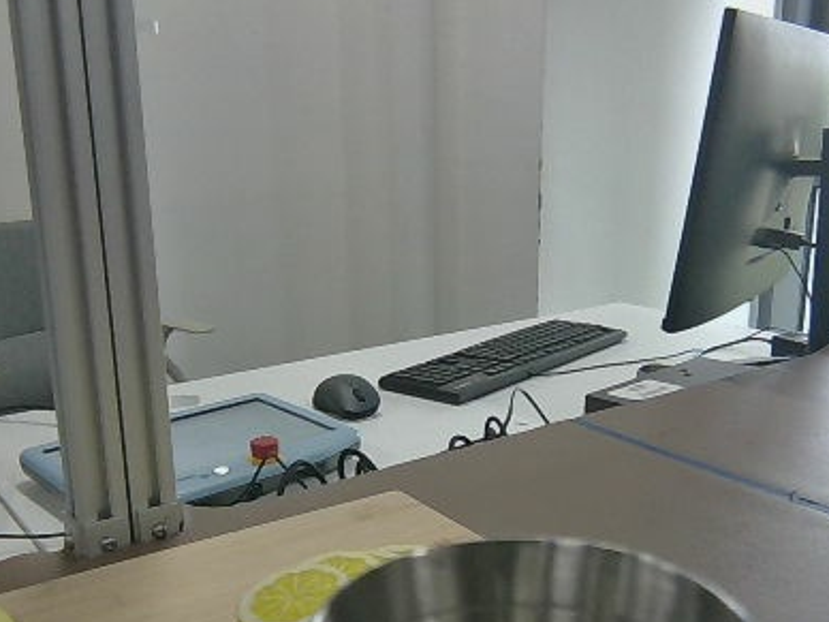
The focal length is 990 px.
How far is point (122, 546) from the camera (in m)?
0.606
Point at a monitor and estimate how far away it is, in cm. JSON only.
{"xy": [772, 88], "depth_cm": 105.0}
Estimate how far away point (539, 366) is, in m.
1.392
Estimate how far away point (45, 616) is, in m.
0.510
